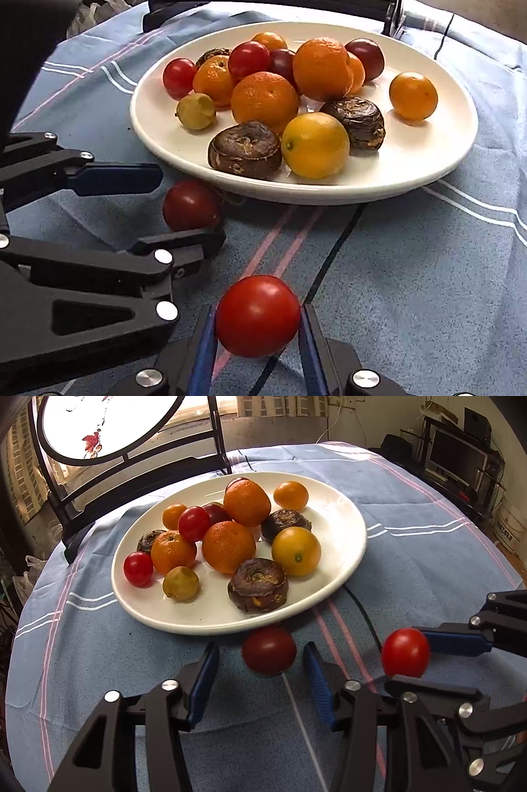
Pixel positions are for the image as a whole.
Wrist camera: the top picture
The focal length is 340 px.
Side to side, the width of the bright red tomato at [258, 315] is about 3cm.
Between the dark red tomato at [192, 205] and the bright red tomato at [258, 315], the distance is 8cm.
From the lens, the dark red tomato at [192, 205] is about 17cm away.
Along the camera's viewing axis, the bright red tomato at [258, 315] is 11cm out.
